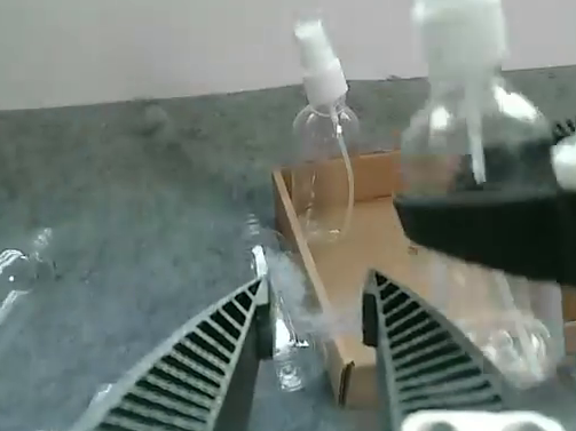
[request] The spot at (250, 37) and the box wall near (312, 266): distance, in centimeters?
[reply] about 25.7 cm
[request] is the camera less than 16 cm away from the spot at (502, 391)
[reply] yes
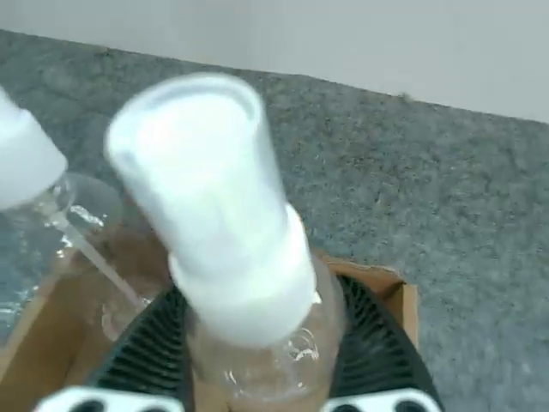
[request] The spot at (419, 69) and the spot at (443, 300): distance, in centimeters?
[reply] about 15.4 cm
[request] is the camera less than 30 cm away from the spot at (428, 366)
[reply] yes
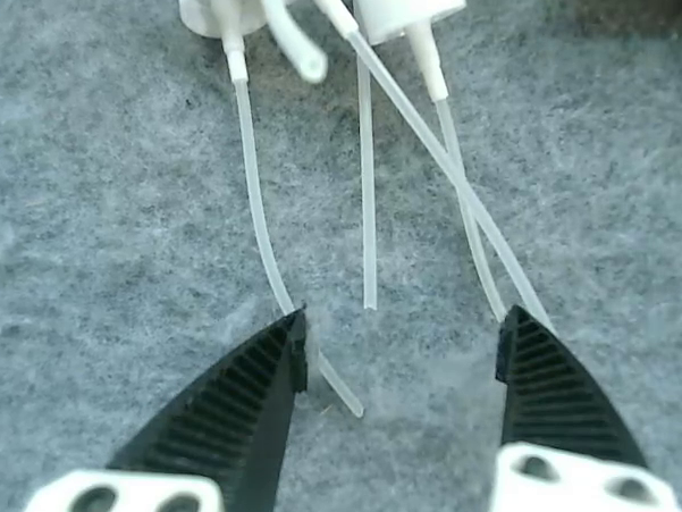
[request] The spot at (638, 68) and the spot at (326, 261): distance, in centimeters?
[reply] about 9.7 cm
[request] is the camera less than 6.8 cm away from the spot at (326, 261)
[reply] no
